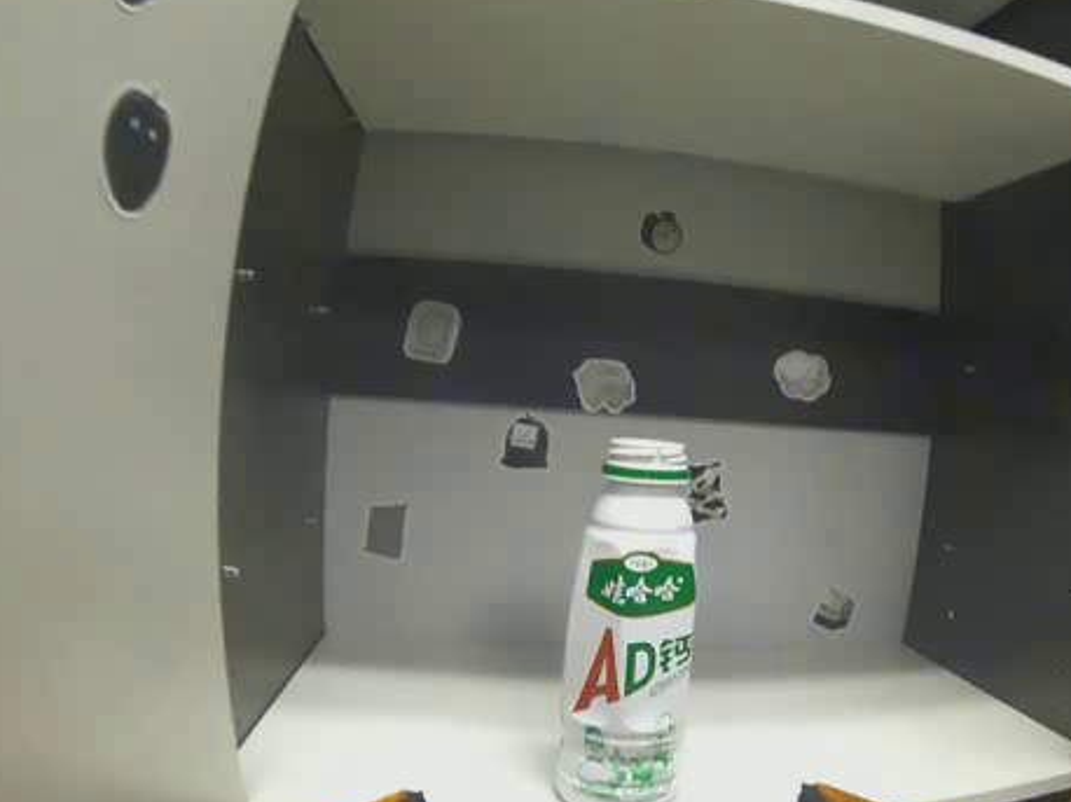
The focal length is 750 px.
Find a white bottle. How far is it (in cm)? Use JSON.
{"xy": [627, 632], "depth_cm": 29.9}
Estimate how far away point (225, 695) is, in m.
0.261
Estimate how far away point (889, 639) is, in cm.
61.4
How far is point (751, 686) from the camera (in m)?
0.501
